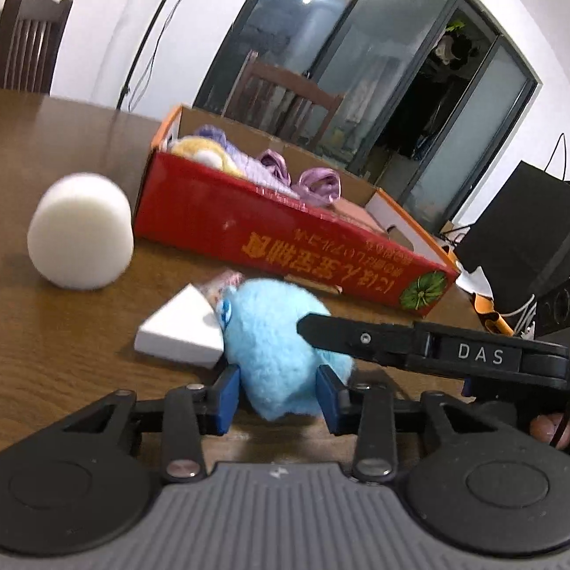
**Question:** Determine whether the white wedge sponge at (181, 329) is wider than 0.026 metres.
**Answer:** yes

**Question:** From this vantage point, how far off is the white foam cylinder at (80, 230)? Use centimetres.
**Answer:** I'd say 13.8 centimetres.

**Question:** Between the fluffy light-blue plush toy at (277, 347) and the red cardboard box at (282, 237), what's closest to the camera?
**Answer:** The fluffy light-blue plush toy.

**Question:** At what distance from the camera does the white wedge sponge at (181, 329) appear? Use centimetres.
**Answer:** Approximately 15.2 centimetres.

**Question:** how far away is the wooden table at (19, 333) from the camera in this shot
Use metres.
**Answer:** 0.122 metres or so.

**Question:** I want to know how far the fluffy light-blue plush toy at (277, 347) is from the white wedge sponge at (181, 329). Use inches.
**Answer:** It's about 1.9 inches.

